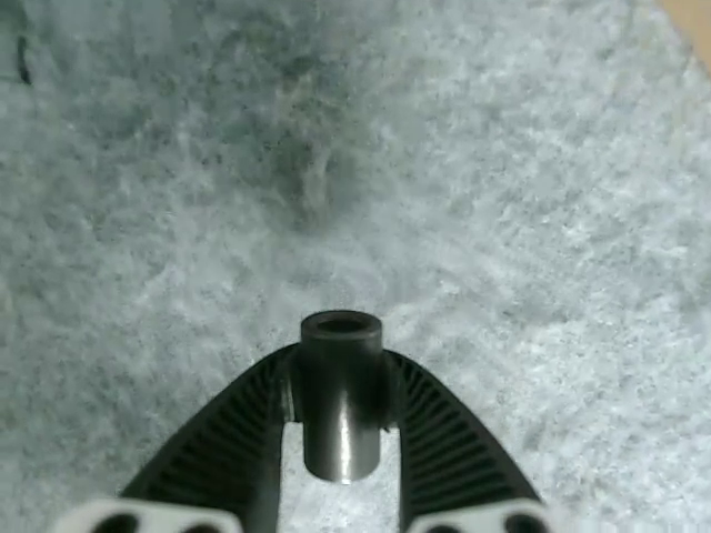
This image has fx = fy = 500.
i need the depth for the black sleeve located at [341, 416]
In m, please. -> about 0.114 metres
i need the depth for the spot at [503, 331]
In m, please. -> about 0.187 metres
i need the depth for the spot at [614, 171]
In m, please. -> about 0.183 metres
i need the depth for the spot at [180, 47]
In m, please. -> about 0.165 metres
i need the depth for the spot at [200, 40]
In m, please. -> about 0.165 metres
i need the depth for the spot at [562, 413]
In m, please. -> about 0.193 metres
